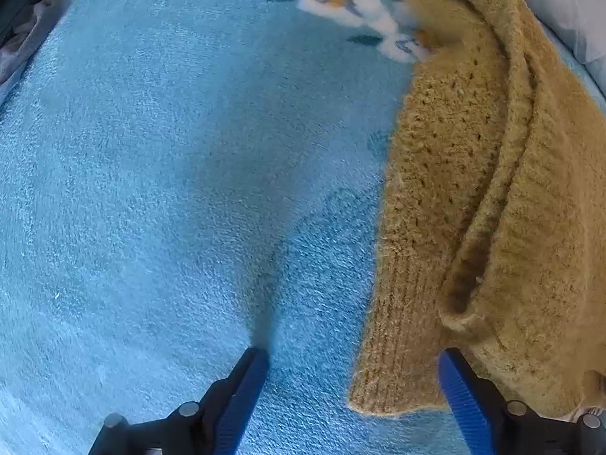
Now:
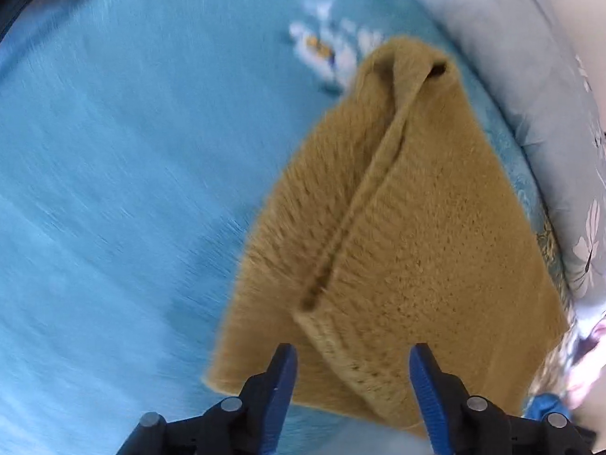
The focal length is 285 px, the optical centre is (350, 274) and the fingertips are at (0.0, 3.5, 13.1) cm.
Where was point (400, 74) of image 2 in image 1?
out of view
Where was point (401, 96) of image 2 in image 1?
[490, 4]
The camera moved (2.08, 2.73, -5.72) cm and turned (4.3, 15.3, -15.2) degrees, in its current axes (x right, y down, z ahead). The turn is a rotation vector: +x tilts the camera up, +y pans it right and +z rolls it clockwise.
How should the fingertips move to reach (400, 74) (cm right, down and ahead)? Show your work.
Same point in image 1: out of view, so can't triangulate
Estimated depth ≈ 15.2 cm
Right of the camera ≈ 3.3 cm
Down from the camera ≈ -13.2 cm
From the fingertips = (right, down, depth) - fingertips = (3.3, -13.2, 15.2) - (0.0, 3.5, 13.1) = (3.3, -16.7, 2.1) cm
Would the fingertips close on that exact spot? no
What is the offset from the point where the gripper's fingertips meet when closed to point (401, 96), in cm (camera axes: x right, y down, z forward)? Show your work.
Same point in image 1: (490, 4)
Lens distortion: too large to triangulate
Estimated depth ≈ 15.6 cm
Right of the camera ≈ 3.3 cm
Down from the camera ≈ -11.5 cm
From the fingertips = (right, down, depth) - fingertips = (3.3, -11.5, 15.6) - (0.0, 3.5, 13.1) = (3.3, -15.0, 2.5) cm
Would the fingertips close on that exact spot? no
